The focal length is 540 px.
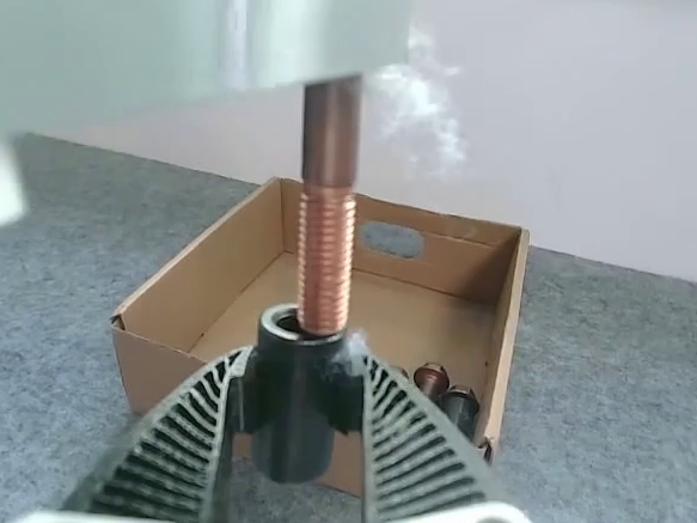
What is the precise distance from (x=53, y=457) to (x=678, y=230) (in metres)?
0.450

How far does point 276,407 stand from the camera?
11.3 centimetres

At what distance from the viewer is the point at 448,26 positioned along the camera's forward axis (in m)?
0.418

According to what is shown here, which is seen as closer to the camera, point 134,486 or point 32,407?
point 134,486

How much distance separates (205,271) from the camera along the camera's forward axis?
1.108ft

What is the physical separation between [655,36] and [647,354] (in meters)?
0.216

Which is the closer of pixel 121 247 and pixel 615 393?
pixel 615 393

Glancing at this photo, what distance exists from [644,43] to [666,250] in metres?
0.162

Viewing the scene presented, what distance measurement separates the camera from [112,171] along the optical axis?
561 mm

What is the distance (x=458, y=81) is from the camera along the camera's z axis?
436 millimetres

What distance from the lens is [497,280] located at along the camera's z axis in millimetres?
386

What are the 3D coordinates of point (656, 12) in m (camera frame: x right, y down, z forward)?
(0.207, -0.167, 0.365)

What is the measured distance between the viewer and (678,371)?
35.1 centimetres

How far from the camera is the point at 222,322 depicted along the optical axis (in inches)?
14.40

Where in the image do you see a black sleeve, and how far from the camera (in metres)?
(293, 409), 0.112 metres

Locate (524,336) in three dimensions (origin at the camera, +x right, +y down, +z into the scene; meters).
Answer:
(0.120, 0.051, 0.372)

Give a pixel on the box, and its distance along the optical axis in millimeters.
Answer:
(173, 320), 317 millimeters

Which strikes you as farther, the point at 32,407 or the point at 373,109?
the point at 373,109

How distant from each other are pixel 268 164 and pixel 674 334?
0.377 meters
